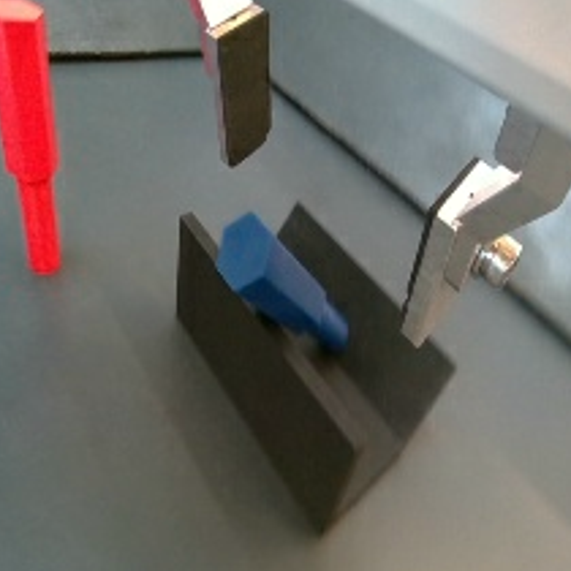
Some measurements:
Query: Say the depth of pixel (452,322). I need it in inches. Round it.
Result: 11
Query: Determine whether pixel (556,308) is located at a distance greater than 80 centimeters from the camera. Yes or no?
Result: No
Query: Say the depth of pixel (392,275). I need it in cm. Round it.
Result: 31
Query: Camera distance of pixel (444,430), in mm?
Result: 228
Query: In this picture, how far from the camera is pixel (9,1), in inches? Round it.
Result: 7
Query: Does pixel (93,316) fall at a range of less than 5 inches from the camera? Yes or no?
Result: No
